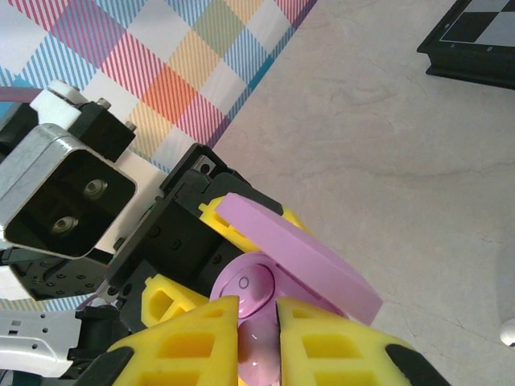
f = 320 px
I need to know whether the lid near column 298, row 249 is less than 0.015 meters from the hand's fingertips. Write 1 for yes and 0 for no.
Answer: 0
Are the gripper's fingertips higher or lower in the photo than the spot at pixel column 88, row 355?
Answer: higher
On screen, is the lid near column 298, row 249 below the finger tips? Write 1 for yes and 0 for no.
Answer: 0
